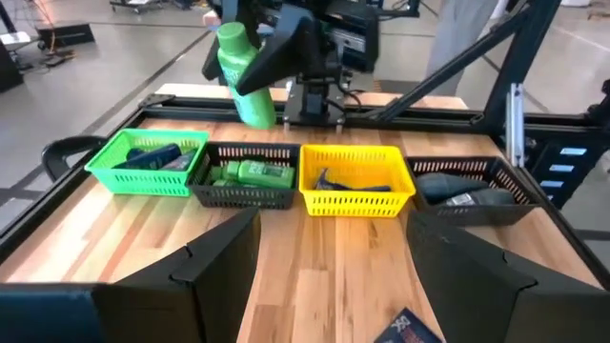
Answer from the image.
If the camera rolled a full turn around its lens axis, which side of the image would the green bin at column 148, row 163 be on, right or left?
left
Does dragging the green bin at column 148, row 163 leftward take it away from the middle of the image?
yes
